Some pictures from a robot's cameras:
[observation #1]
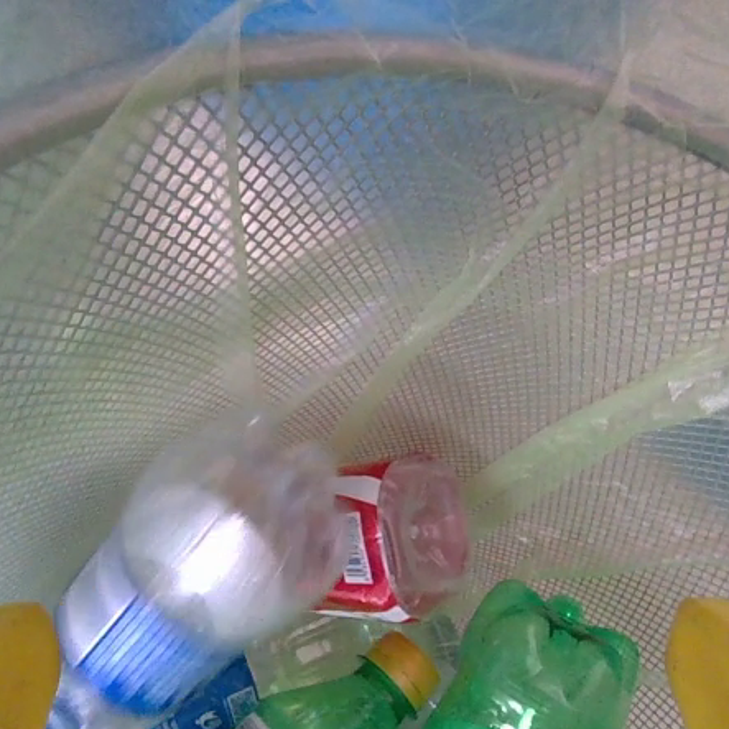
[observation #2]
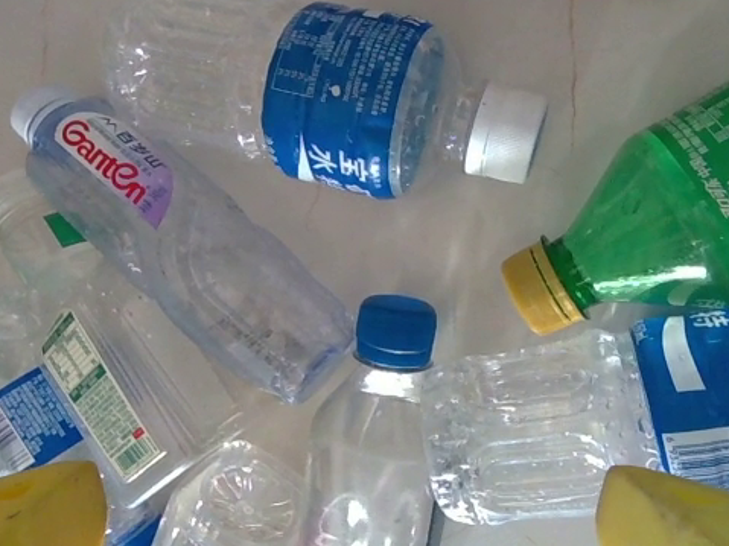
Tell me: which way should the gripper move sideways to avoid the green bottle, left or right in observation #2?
left
